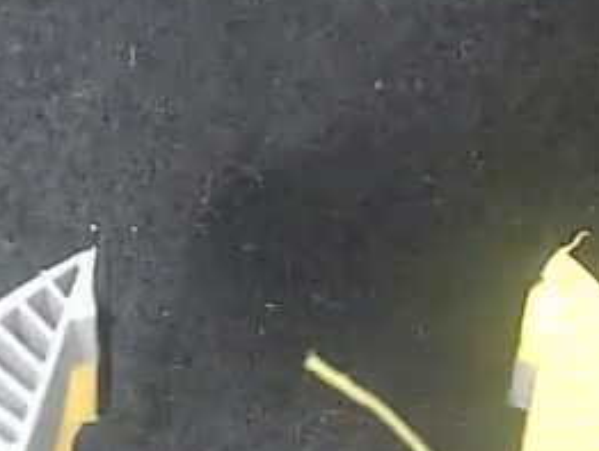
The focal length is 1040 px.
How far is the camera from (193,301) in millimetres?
151

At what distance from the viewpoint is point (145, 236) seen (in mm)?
149

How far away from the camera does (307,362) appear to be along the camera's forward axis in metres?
0.154

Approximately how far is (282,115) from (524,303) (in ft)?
0.145

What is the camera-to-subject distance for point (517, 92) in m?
0.146

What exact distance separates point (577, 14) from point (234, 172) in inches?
2.04

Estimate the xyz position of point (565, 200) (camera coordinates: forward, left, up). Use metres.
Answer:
(0.150, -0.037, 0.004)

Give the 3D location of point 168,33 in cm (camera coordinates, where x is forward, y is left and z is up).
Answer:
(14.2, 1.8, 2.7)

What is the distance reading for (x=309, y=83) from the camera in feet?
0.474

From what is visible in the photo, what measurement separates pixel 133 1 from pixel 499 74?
5.2 centimetres

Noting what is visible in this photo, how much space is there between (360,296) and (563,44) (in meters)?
0.045

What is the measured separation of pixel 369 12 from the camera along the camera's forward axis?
14.2 centimetres

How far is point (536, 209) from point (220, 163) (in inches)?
1.78

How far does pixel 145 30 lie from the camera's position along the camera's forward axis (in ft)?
0.464

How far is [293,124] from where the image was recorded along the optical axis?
5.74 inches

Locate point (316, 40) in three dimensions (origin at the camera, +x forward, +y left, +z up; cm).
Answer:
(14.3, -0.2, 2.6)

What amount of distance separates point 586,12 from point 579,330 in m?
0.051

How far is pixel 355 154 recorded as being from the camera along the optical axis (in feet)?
0.483
